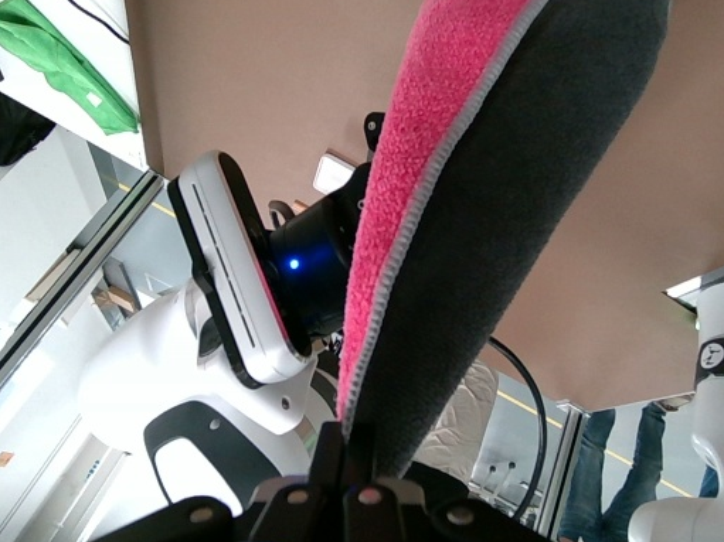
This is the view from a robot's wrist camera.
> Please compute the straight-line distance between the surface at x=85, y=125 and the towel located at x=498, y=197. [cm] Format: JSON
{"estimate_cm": 127.2}
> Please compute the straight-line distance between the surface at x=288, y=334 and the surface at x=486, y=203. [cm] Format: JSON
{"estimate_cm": 16.0}
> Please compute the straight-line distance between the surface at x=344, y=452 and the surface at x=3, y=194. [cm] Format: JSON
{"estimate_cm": 294.1}
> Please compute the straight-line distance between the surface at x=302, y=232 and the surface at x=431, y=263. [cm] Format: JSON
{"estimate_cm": 14.3}
